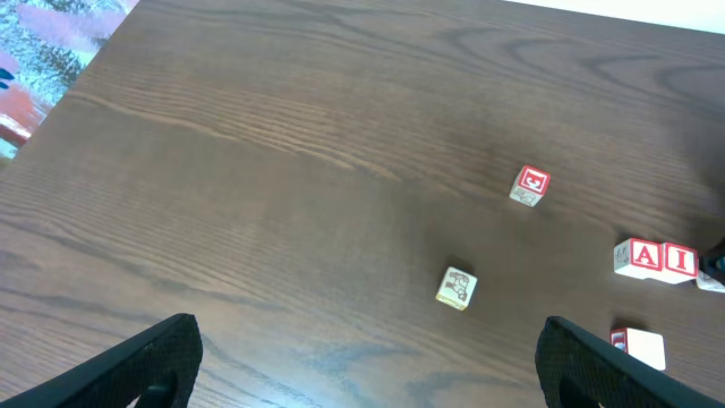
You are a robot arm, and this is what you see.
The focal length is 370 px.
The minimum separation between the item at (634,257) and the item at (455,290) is 15.4 centimeters.
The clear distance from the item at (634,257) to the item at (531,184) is 9.1 centimeters.
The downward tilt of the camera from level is 66 degrees.
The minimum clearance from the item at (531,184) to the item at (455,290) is 11.6 centimeters.
